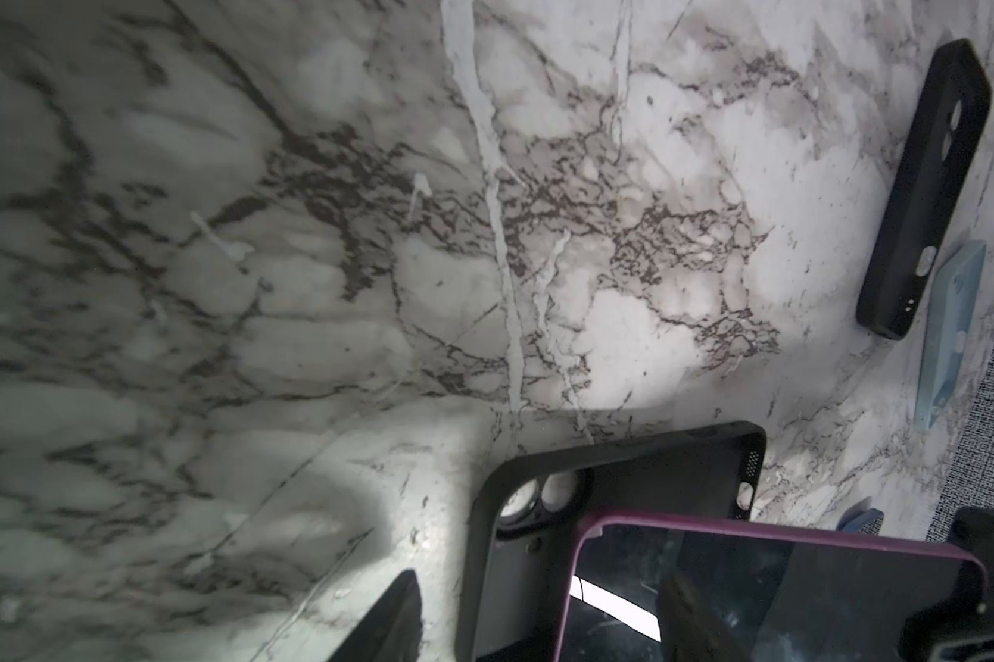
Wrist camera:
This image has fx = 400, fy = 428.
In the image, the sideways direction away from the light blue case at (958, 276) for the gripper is left.
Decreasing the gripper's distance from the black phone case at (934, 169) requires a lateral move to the right.
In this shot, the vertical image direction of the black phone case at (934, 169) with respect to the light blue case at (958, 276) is up.
